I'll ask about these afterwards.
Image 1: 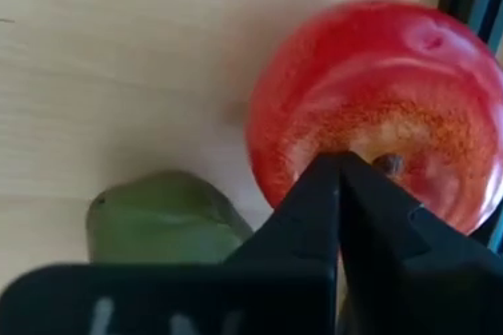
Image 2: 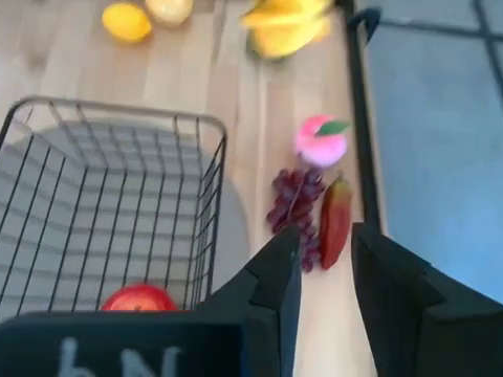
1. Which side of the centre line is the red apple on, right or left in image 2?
left
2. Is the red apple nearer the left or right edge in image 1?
right
